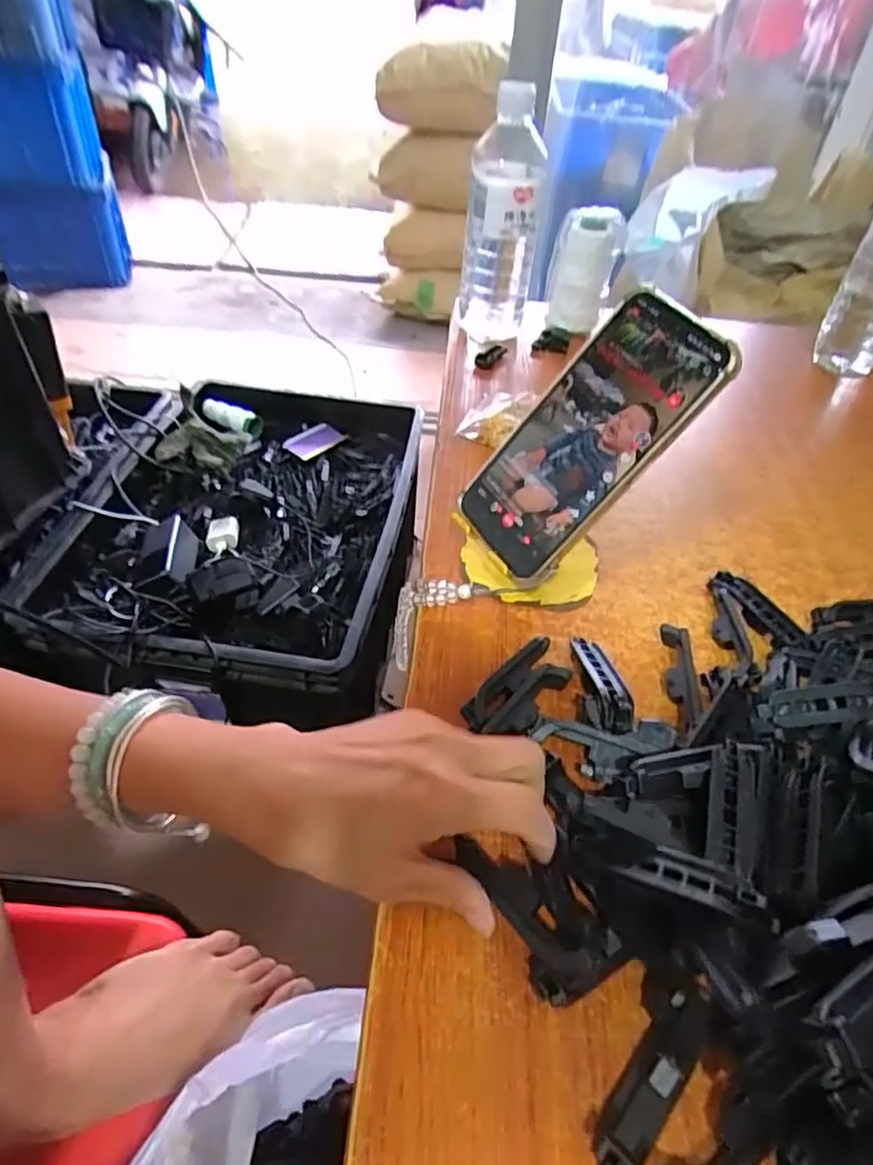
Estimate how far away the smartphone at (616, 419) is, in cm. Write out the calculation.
Opposite edges: (696, 317), (485, 547)
Real size parallel to the image plane ≈ 17.9 cm
Size in pixels = sqrt((696 - 485)^2 + (547 - 317)^2) = 312 px
Focal length ≈ 650 px
Depth = focal length * real size / size in pixels = 650 * 17.9 / 312 = 37.3 cm
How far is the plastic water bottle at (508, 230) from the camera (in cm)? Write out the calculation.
Opposite edges: (518, 81), (487, 346)
Real size parallel to the image plane ≈ 25.7 cm
Size in pixels = sqrt((518 - 487)^2 + (346 - 81)^2) = 267 px
Depth = focal length * real size / size in pixels = 650 * 25.7 / 267 = 62.6 cm
